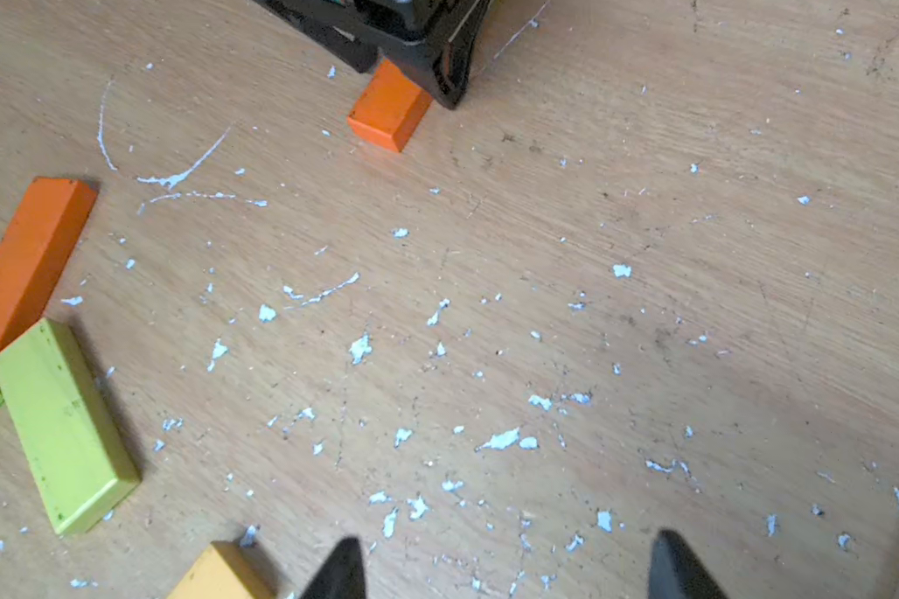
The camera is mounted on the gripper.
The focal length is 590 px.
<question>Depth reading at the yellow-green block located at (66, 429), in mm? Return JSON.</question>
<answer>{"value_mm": 245}</answer>
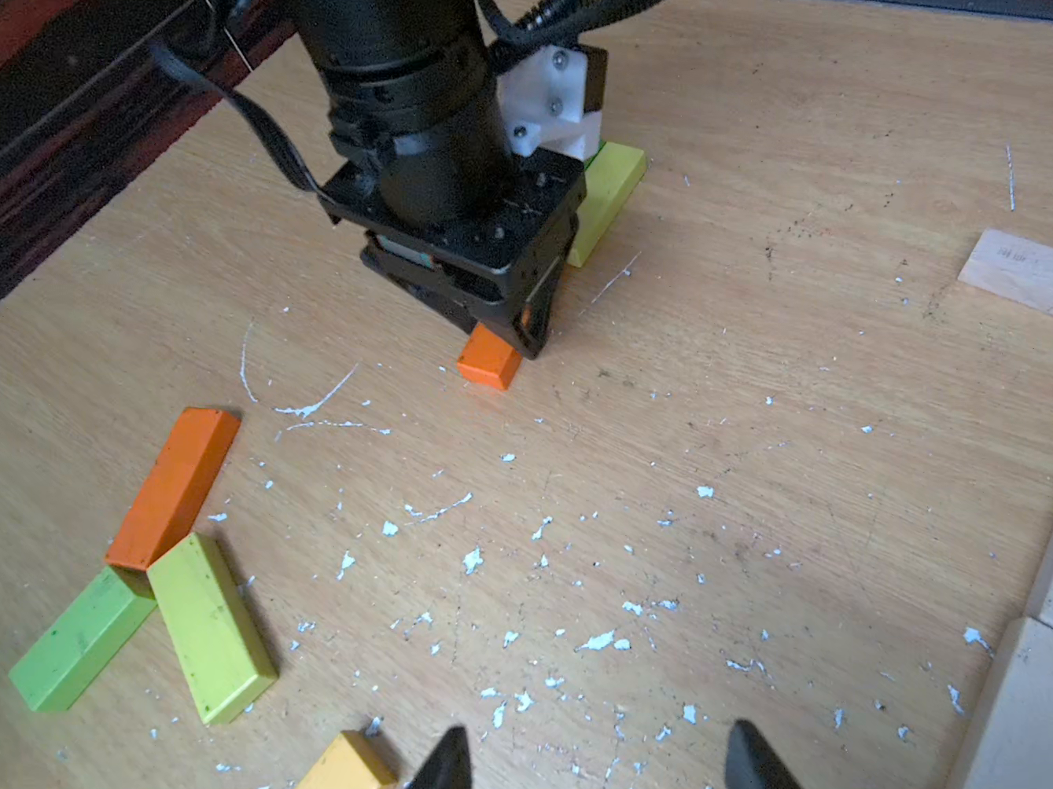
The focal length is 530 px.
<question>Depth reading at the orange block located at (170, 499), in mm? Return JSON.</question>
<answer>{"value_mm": 286}</answer>
